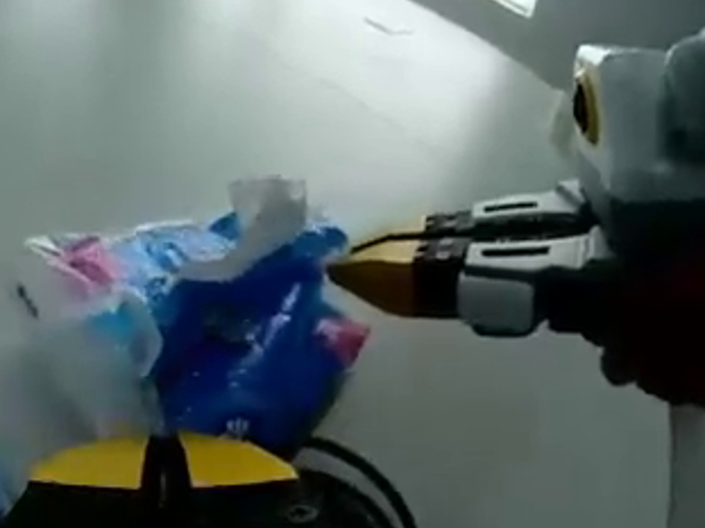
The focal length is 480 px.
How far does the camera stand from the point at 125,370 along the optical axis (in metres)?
0.11

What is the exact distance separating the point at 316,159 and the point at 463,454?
0.22m

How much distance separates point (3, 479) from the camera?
0.12m

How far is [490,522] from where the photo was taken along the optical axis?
7.91 inches

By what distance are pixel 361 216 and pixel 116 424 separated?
0.23 meters

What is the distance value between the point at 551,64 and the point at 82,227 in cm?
184.2

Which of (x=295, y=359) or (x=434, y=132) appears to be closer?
(x=295, y=359)

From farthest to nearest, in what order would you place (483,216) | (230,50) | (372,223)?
(230,50)
(372,223)
(483,216)

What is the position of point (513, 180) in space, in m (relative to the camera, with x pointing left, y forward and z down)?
(-0.164, 0.454, -0.076)

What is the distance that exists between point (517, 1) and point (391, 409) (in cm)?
184.7

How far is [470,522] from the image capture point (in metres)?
0.20

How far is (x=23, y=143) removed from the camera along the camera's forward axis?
0.23m

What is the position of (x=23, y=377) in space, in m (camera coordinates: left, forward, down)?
(0.125, 0.154, 0.050)

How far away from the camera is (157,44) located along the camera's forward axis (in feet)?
1.25

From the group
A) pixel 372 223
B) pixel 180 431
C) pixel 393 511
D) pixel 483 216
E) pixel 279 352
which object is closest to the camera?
pixel 180 431

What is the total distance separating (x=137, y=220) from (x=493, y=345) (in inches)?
8.53

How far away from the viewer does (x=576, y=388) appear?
286mm

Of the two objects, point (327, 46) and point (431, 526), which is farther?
point (327, 46)

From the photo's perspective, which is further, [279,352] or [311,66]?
[311,66]

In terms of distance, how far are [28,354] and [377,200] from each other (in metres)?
0.24

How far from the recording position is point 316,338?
0.491 feet

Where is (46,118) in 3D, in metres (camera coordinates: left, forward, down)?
(0.197, 0.257, -0.095)

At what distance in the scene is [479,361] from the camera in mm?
266
